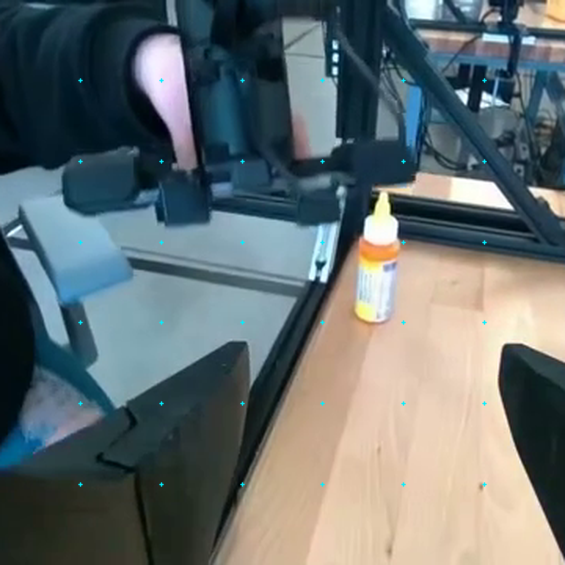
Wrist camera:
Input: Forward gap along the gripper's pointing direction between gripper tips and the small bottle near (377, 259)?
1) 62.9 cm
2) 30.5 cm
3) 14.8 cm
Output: 2
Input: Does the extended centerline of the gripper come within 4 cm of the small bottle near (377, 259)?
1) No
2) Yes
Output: 1
